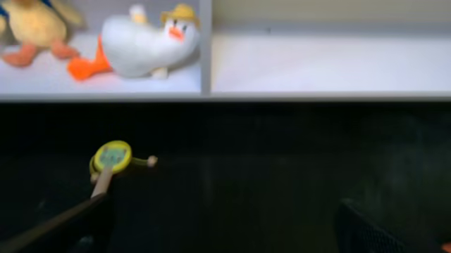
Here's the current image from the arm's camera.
[request] If this image were spun half a turn, would the gripper appear left of the yellow duck plush seen at (x=36, y=24)?
[reply] yes
[request] Would pulling the white duck plush seen at (x=141, y=48) to the left bring it closer to the centre of the photo?
[reply] no
[request] To get the yellow duck plush seen at (x=36, y=24) closer to the gripper, should someone slide it right or left in the camera image?
[reply] right
[request] Would moving the gripper left in the camera's view bring it closer to the white duck plush seen at (x=141, y=48)?
[reply] yes
